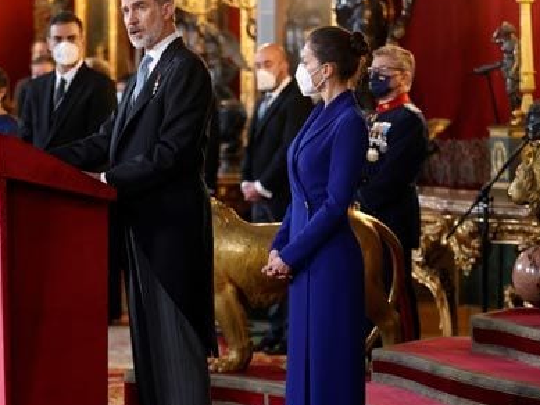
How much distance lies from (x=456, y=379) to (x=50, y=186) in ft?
5.68

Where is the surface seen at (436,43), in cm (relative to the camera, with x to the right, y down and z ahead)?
(104, -99, 1261)

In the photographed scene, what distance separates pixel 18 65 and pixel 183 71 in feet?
37.7

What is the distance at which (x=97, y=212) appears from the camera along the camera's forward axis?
6201 mm

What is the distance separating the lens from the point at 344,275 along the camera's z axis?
19.8 ft

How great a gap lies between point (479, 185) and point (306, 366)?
5.70m

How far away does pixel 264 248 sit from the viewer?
8030 mm

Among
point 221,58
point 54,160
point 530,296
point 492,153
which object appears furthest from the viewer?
point 221,58

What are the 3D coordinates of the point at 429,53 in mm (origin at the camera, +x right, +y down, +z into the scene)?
(995, -930, 12636)

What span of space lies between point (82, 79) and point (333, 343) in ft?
10.4

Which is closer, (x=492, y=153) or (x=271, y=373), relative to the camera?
(x=271, y=373)

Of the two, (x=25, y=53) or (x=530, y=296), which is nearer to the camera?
(x=530, y=296)

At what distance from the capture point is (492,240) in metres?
10.3

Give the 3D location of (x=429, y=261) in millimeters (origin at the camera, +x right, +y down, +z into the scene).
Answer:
(806, 298, 10227)

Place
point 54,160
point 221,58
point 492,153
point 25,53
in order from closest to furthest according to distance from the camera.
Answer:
point 54,160 < point 492,153 < point 221,58 < point 25,53

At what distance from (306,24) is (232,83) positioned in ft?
4.69

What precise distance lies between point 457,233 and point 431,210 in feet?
2.18

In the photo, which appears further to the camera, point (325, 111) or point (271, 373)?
point (271, 373)

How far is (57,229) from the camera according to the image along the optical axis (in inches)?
241

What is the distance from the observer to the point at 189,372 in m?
6.37

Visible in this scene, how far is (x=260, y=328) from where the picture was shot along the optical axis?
11573mm

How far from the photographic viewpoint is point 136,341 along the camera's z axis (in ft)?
21.1

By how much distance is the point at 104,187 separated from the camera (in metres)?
6.15
